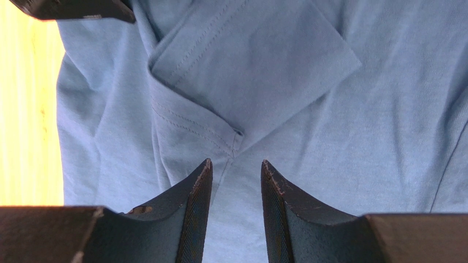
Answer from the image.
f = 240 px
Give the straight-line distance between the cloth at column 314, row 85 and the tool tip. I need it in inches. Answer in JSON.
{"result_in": 2.7}
